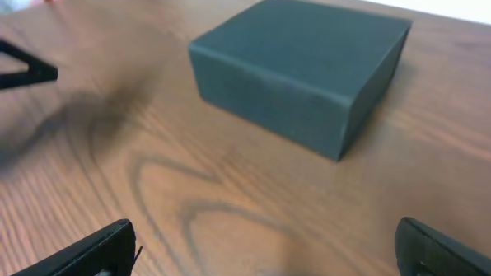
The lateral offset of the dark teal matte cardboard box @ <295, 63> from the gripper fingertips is 3.2 centimeters right.
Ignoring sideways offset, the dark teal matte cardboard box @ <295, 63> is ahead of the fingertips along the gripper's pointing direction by 20.1 centimeters.
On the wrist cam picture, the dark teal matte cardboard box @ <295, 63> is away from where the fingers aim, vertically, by 3.2 centimeters up.
